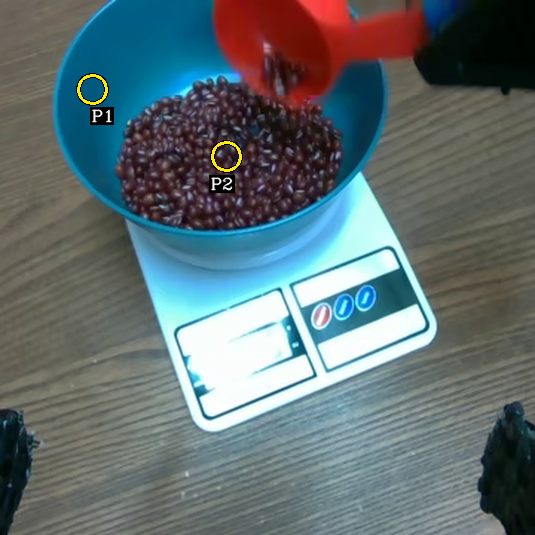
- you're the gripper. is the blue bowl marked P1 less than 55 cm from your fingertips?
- yep
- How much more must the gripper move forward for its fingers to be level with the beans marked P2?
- approximately 21.3 cm
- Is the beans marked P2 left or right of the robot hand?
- left
